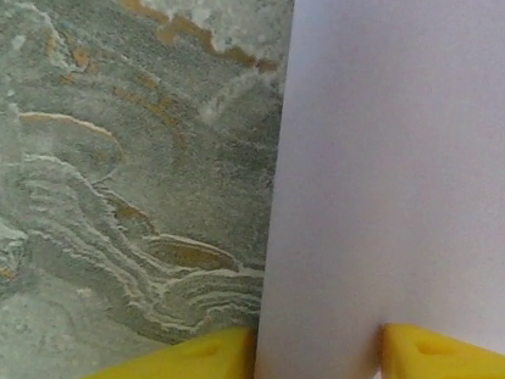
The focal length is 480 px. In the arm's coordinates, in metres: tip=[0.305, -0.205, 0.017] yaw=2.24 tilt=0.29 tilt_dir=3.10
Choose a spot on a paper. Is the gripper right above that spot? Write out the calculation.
Paper: pixel (486, 159)
Going straight down, the gripper lands at: (315, 351)
Offset right in the image ≈ 0.032 m
Offset up in the image ≈ 0.037 m
Image right, in the arm's axes = (cos(yaw), sin(yaw)) = (cos(2.24), sin(2.24)) = (-0.620, 0.784)
Image up, in the arm's axes = (-sin(yaw), cos(yaw)) = (-0.784, -0.620)
Move = offset right × image right + offset up × image up = 0.032 × (-0.620, 0.784) + 0.037 × (-0.784, -0.620) = (-0.049, 0.002) m
Goal = tip + move = (0.305, -0.205) + (-0.049, 0.002) = (0.256, -0.203) m
Distance to move = √((-0.049)² + 0.002²) = 0.049 m
Lined up (within 0.02 m)? 0.049 ≥ 0.02, so no
